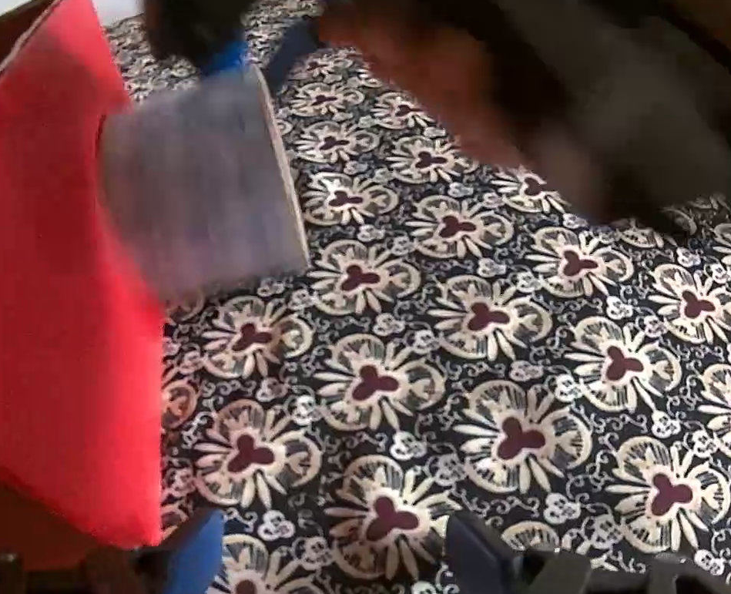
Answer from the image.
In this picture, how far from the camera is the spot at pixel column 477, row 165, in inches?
Roughly 10.5in from the viewpoint.
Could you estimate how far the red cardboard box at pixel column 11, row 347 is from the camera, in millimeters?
108mm.
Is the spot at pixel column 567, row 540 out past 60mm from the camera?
yes
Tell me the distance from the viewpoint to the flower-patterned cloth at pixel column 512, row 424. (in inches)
The flower-patterned cloth at pixel column 512, row 424 sits about 7.0in away.
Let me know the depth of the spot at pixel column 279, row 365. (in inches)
The spot at pixel column 279, row 365 sits about 8.0in away.
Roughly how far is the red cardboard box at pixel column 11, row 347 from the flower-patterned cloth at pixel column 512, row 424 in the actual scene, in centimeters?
I'd say 14.6cm.
